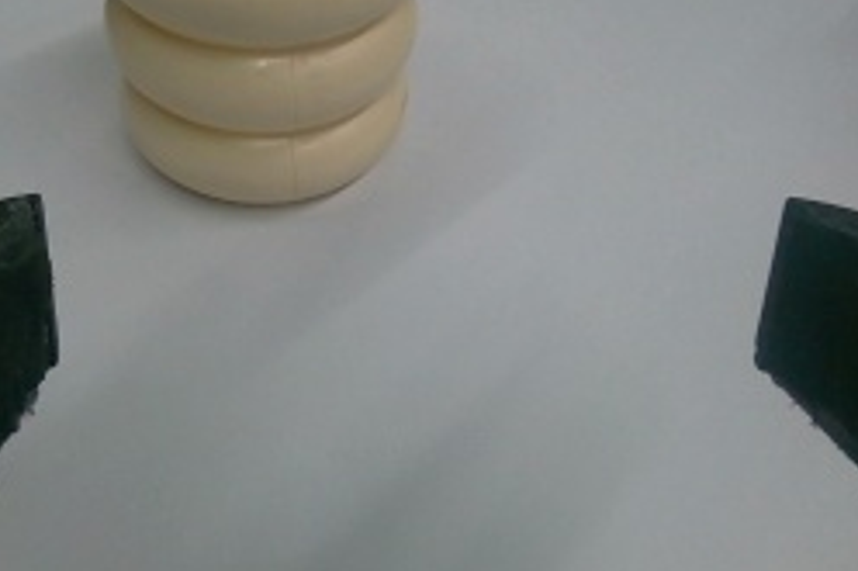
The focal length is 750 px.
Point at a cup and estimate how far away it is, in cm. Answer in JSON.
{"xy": [261, 19], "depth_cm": 20.5}
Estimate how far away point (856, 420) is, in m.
0.079
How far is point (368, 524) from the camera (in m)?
0.193
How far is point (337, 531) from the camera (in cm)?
19.2
